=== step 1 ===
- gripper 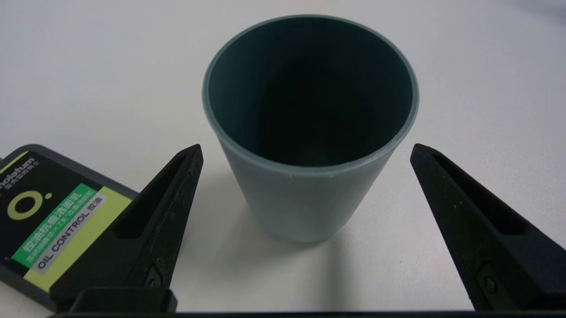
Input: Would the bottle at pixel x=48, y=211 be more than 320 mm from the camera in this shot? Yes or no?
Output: no
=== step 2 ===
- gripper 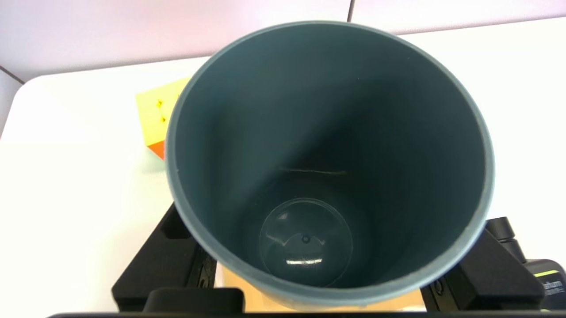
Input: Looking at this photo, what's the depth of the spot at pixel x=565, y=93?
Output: 301 mm
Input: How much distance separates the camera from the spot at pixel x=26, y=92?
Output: 337 mm
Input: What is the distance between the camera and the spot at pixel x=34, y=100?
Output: 332 mm
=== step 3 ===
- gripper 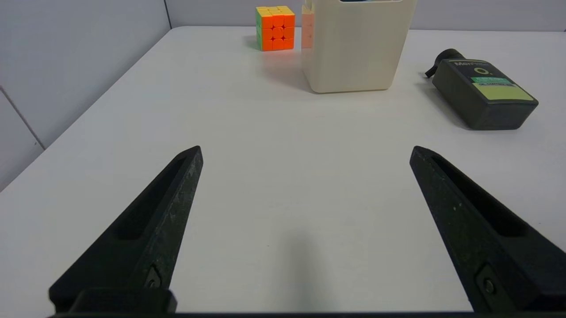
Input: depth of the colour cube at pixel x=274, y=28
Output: 458 mm
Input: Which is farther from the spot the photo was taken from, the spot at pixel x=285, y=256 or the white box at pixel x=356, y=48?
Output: the white box at pixel x=356, y=48
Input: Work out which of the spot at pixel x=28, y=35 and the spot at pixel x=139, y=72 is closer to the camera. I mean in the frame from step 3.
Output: the spot at pixel x=28, y=35
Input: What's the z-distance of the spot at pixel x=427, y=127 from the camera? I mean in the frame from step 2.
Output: 99 mm
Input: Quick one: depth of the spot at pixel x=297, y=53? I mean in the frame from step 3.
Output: 474 mm
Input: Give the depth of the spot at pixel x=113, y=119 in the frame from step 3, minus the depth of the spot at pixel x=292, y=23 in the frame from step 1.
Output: 211 mm
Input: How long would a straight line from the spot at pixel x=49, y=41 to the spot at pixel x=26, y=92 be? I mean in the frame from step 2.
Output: 77 mm
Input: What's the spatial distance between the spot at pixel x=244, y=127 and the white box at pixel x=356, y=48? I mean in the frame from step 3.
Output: 162 mm
